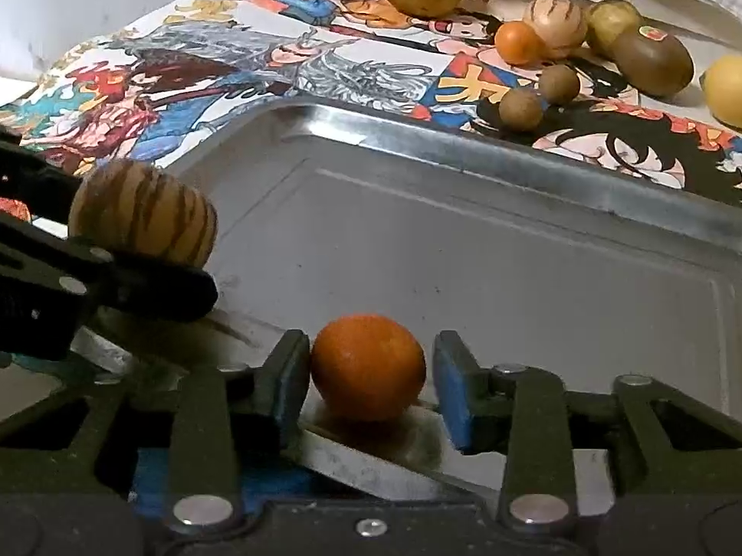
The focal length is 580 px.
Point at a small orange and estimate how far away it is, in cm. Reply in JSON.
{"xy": [367, 365], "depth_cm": 13.9}
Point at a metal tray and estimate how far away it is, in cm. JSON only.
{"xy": [580, 272], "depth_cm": 23.3}
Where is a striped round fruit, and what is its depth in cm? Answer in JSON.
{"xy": [129, 206], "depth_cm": 16.7}
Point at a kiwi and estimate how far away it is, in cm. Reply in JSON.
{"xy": [648, 57], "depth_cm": 37.6}
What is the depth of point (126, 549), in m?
0.046
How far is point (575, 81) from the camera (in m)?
0.357
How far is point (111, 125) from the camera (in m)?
0.318
